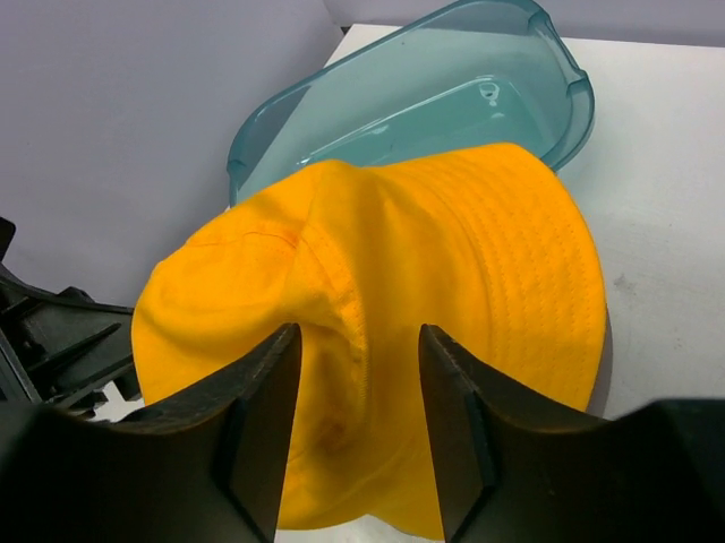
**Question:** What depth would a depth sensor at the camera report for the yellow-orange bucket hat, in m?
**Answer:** From the viewpoint of this photo, the yellow-orange bucket hat is 0.188 m away.

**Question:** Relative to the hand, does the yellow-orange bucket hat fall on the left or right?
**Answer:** To center on the yellow-orange bucket hat, the arm must translate right.

